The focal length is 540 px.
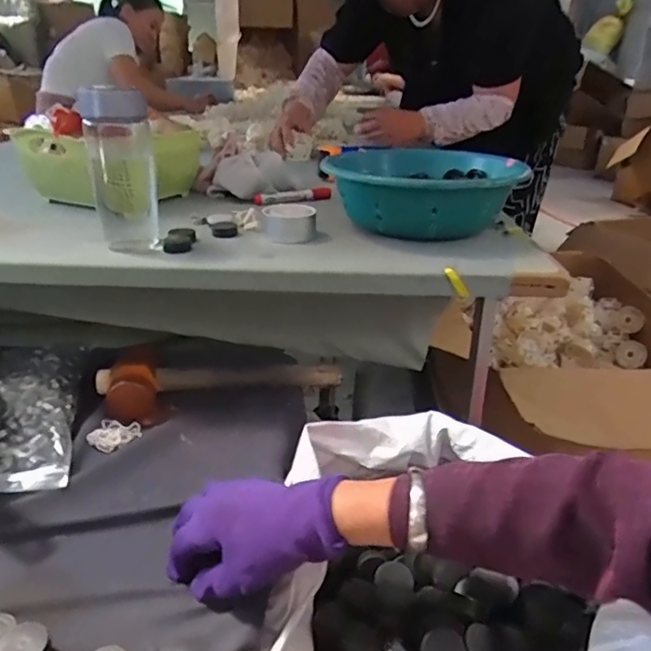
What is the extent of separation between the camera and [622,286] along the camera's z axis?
1484mm

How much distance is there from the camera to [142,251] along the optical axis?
2.075ft

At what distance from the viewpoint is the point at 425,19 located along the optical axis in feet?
4.58

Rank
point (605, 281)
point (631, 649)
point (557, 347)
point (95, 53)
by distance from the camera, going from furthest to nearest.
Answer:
point (95, 53)
point (605, 281)
point (557, 347)
point (631, 649)

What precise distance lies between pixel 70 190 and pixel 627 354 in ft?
4.20

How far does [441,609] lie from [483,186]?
0.43 meters

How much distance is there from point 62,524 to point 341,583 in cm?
26.1

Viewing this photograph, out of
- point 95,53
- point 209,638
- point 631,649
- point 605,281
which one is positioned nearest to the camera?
point 631,649

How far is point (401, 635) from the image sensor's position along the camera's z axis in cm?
41.8

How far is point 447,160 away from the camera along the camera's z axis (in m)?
0.79

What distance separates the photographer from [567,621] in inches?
17.30

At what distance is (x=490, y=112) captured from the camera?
135.3 cm

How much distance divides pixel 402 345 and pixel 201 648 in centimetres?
46.9

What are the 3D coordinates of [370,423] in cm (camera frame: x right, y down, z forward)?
(4.8, 10.5, 57.7)

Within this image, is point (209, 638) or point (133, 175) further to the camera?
point (133, 175)

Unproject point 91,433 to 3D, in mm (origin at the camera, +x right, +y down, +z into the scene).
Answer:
(-261, 121, 603)

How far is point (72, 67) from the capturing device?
2060 millimetres

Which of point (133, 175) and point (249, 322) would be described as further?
point (249, 322)

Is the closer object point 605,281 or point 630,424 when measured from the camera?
point 630,424

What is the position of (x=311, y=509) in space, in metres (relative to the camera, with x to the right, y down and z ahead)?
(-0.010, 0.133, 0.391)

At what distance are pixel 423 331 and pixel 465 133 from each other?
80.5 cm

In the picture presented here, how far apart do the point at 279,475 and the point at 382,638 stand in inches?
7.63

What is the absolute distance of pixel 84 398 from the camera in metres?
0.70
